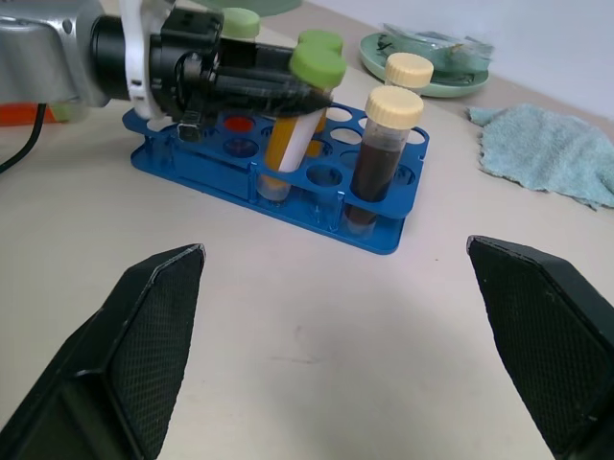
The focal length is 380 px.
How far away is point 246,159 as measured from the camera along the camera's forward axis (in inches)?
11.28

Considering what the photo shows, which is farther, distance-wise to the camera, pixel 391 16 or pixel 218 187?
pixel 391 16

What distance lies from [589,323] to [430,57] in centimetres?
51.6

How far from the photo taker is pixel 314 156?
30.3 cm

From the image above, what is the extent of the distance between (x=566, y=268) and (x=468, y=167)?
363 mm

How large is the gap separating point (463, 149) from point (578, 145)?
110 mm

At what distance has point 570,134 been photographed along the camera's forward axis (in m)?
0.395

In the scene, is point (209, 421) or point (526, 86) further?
point (526, 86)

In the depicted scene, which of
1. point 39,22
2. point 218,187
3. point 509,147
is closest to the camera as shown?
point 39,22

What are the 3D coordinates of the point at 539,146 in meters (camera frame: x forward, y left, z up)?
(0.406, -0.259, 0.088)

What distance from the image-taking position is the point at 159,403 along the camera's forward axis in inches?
2.81

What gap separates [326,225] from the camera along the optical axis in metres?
0.308

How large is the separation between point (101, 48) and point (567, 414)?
0.836 ft

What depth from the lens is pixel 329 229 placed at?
0.306m

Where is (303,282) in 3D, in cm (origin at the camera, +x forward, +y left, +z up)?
(27.4, -0.2, -4.0)

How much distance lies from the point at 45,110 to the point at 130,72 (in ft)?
0.650

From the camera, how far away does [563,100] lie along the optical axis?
56.3cm

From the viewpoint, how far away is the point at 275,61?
0.253 m

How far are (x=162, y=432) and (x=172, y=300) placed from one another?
1.00 inches

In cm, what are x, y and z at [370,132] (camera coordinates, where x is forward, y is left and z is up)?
(23.9, -4.4, 6.0)

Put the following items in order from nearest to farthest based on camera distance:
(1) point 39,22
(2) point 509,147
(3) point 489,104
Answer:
(1) point 39,22, (2) point 509,147, (3) point 489,104

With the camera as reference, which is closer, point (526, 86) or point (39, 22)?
point (39, 22)

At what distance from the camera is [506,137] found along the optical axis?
1.392ft
